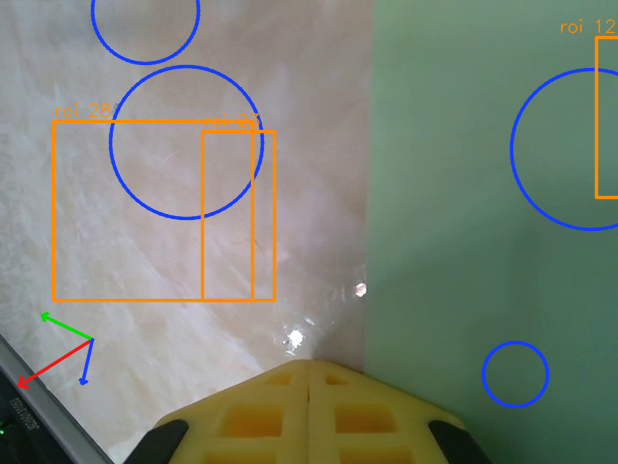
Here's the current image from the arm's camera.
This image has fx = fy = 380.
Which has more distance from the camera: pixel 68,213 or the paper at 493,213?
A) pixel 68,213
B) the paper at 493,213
A) pixel 68,213
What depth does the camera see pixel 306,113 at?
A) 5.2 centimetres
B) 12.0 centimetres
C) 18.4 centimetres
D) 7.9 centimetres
D) 7.9 centimetres
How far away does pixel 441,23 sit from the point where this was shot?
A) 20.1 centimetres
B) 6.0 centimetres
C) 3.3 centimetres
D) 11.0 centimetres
B) 6.0 centimetres
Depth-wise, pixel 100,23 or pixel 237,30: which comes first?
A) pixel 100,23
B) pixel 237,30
B) pixel 237,30
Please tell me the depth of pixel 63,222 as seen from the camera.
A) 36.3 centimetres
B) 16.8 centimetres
B) 16.8 centimetres
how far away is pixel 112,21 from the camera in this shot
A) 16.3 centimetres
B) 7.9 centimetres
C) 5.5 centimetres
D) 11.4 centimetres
D) 11.4 centimetres
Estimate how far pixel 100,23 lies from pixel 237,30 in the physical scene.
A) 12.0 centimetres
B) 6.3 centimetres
B) 6.3 centimetres
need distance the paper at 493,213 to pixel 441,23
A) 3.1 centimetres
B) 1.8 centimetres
A) 3.1 centimetres
